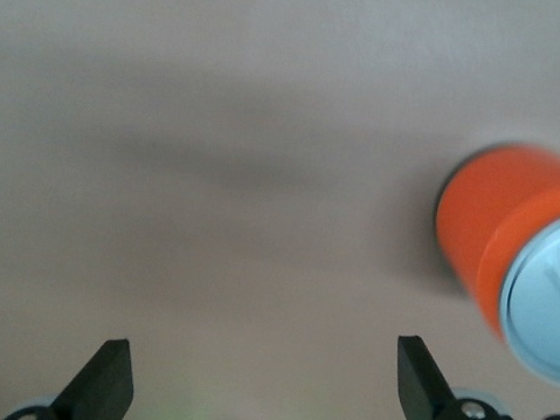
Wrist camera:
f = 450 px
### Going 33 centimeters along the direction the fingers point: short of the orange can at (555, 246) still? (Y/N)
N

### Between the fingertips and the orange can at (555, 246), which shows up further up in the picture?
The orange can at (555, 246)

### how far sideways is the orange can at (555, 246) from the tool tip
Right by 22.0 centimeters

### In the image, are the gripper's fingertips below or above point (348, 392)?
Above

